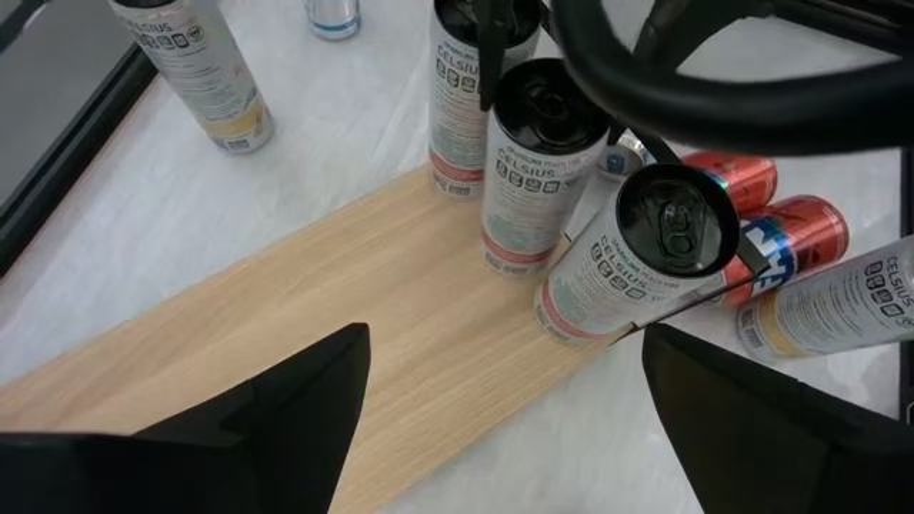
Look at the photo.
### Along the direction of approach, how far does the slim can @ (179,29) lie ahead of the tips? Measure in cm. Roughly is fine. Answer in a sentence.
Only counting the approach direction, the slim can @ (179,29) is forward of the fingertip plane by 22cm.

### Along the approach direction, how far is the black-topped can @ (659,242) past the fingertips? Measure in cm. Roughly is fine. Answer in a sentence.
Along where the gripper points, the separation between its tips and the black-topped can @ (659,242) is 9cm.

### Say whether the arm needs to shift left or right to align with the slim can @ (179,29). Answer in a sentence.
In this image, the slim can @ (179,29) sits on the gripper's left.

### The slim can @ (179,29): does the gripper go up or down in its camera picture to point straight at it? Answer in a sentence.
In this camera frame, the fingers aim at the slim can @ (179,29) once they move up.

### sideways offset the black-topped can @ (659,242) vs gripper
Measure in cm. Roughly is fine. Answer in a sentence.
The TCP must translate sideways to align with the black-topped can @ (659,242), by 7cm right.

